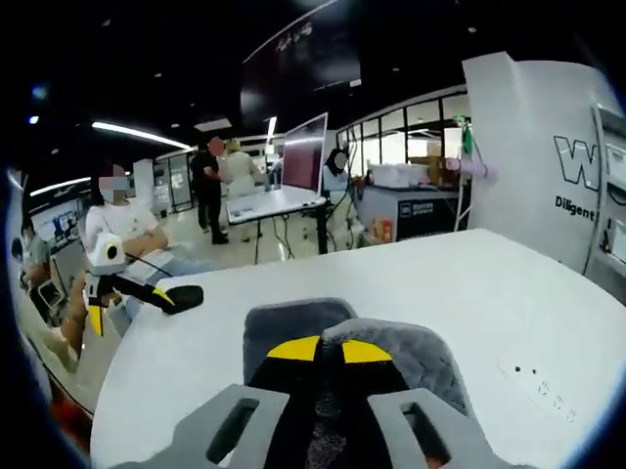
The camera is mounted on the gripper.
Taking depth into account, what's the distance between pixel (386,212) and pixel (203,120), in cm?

479.4

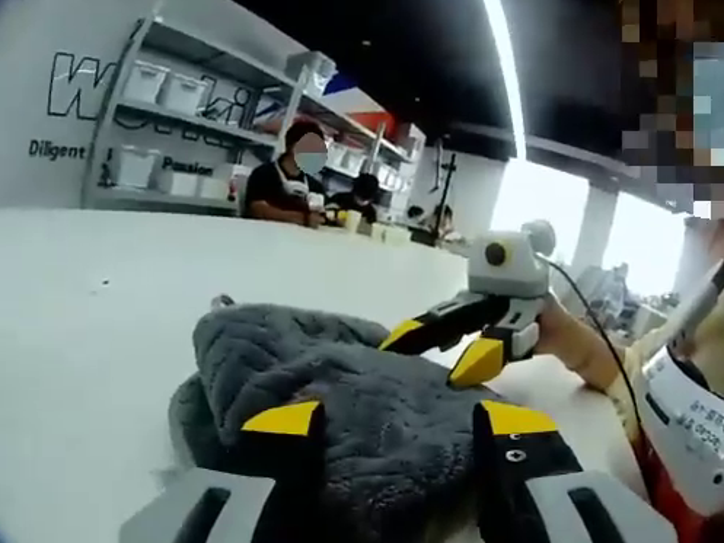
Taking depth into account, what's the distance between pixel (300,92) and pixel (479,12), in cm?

177.7

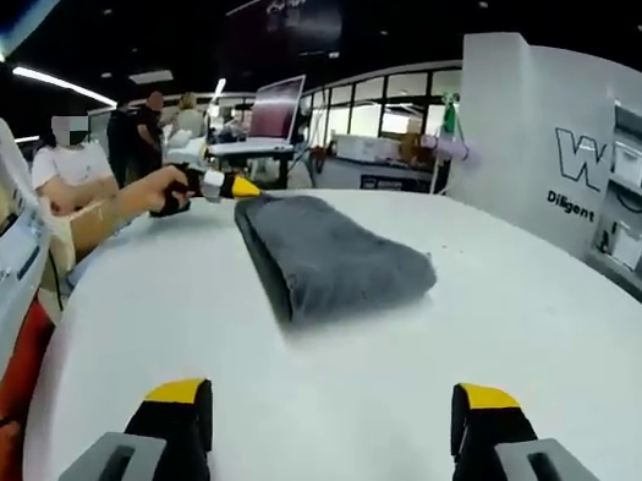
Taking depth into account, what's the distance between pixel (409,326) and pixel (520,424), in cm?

17.6

